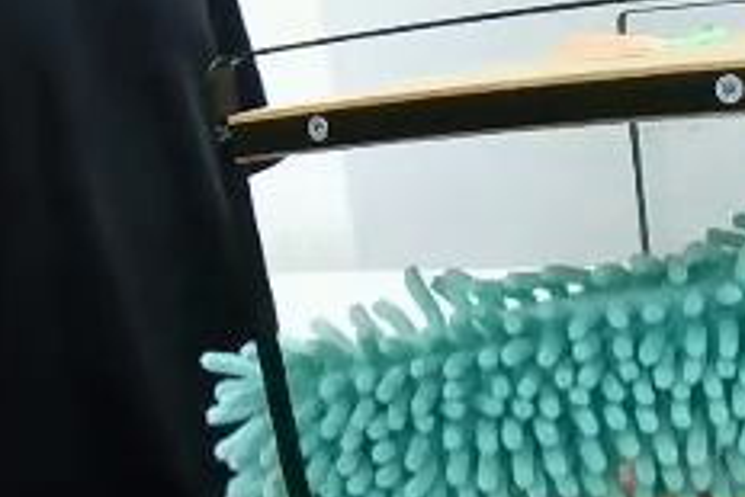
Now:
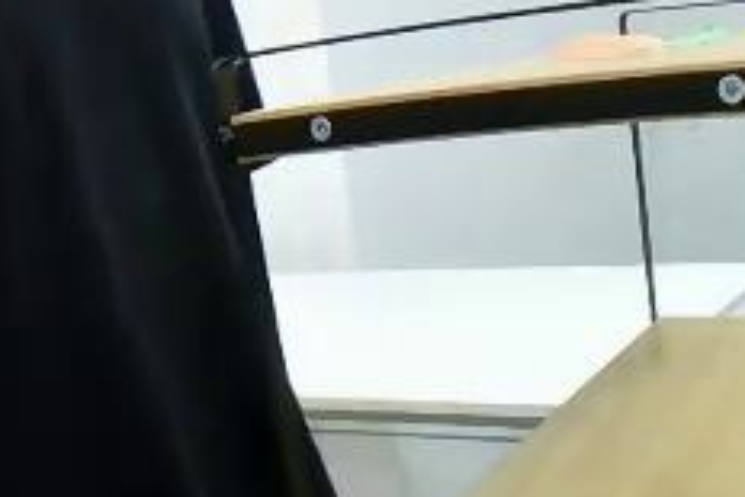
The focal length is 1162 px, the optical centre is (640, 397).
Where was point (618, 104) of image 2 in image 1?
[615, 104]
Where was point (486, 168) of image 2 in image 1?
[485, 167]
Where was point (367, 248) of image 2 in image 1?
[366, 245]
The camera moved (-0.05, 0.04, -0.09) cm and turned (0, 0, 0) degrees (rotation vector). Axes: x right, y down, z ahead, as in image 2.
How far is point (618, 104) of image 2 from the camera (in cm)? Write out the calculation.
In image 1: (615, 104)
Lens distortion: small
Without the rotation = (615, 104) rotated by (0, 0, 0) degrees = (615, 104)
Disparity in x = 615 - 618 = -3 px, too small to triangulate
Depth by eye: about 30.7 cm
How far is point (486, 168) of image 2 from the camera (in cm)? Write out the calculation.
In image 1: (485, 167)
Lens distortion: small
Without the rotation = (485, 167) rotated by (0, 0, 0) degrees = (485, 167)
Disparity in x = 485 - 486 = -1 px, too small to triangulate
Depth by eye: about 251.5 cm
